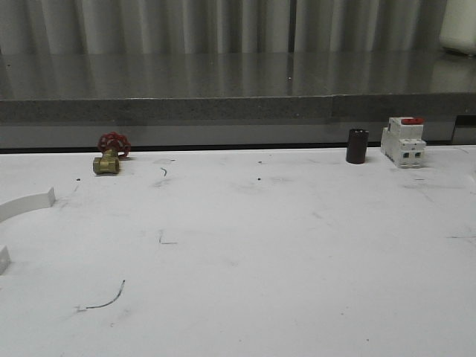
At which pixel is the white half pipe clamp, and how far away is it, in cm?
(8, 210), 45.0 cm
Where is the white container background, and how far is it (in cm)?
(458, 24), 101.4 cm
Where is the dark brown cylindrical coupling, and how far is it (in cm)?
(358, 139), 57.5 cm
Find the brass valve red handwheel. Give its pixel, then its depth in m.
(114, 146), 0.600 m
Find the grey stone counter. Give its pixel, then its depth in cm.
(73, 100), 62.4 cm
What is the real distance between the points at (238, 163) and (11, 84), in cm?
113.2
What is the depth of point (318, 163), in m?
0.598
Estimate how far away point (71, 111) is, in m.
0.626
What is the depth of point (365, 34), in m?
1.218
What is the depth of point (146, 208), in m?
0.473
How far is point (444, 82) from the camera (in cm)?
107.3
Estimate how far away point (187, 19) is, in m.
1.176
